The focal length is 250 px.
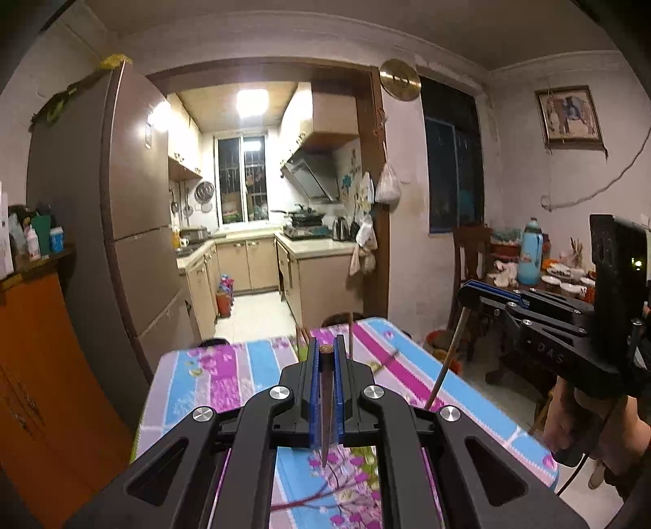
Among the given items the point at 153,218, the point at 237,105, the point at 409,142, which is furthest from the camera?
the point at 237,105

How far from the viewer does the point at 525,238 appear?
3.286 ft

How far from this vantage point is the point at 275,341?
75.8cm

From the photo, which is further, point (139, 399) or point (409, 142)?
point (409, 142)

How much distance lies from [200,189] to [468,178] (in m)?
3.247

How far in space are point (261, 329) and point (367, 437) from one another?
2444 mm

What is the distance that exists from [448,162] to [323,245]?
126.5 cm

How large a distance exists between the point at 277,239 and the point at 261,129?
5.852 ft

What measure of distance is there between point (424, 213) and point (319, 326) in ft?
3.918

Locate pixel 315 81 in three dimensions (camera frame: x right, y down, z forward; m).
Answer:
(-0.068, -1.422, 1.418)

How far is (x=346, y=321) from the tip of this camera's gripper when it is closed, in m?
1.819

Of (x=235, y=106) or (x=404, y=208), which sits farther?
(x=235, y=106)

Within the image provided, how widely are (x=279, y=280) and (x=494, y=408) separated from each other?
118.84 inches

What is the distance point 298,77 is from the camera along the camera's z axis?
1.337 m

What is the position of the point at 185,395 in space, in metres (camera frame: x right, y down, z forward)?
(-0.343, 0.292, 0.500)

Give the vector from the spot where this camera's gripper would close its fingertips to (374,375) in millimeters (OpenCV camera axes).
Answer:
(126, 210, 455)

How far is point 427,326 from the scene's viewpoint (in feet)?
6.450

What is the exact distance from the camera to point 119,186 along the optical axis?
23.83 inches

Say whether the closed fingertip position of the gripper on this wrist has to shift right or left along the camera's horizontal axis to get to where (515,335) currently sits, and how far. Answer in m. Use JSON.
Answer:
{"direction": "right", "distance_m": 0.123}

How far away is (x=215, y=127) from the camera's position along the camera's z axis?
8.930 ft

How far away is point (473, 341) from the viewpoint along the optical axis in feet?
5.251

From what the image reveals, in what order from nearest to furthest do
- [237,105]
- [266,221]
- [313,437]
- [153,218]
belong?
1. [313,437]
2. [153,218]
3. [237,105]
4. [266,221]

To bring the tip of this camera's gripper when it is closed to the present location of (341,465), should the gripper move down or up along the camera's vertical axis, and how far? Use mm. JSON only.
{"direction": "down", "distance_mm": 293}

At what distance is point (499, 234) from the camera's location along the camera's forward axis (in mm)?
1746

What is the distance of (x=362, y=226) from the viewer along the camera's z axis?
5.576 feet

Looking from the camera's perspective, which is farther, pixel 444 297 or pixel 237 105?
pixel 237 105

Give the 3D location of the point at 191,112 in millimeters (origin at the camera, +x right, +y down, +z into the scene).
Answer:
(-1484, -1827, 2047)
